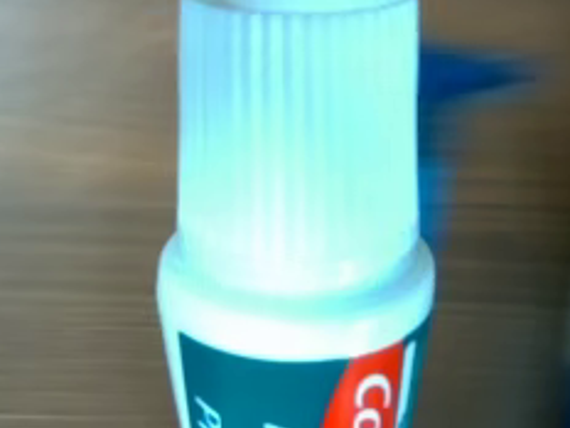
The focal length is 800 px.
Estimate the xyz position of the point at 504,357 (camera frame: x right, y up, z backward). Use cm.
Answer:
(5.4, -3.5, -19.2)

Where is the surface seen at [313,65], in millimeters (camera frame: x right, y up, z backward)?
(2, 10, -54)

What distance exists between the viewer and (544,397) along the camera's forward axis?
0.195 metres

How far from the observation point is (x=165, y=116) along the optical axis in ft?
0.570

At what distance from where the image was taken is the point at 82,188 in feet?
0.578

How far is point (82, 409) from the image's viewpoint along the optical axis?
0.189 meters

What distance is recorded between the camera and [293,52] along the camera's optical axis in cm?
5.3

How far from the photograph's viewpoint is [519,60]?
0.574ft

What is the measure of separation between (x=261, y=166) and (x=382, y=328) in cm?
1.4

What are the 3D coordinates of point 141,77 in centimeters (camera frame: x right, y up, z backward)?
(-3.0, 2.8, -17.2)

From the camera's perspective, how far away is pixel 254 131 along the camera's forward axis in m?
0.054

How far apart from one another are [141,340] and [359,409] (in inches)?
5.39

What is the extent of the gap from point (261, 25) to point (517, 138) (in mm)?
136

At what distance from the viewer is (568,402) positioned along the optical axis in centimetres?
19.5

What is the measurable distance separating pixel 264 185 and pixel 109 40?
125 mm

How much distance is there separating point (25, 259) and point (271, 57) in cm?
14.0

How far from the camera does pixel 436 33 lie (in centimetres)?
17.3

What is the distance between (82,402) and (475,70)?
118 mm
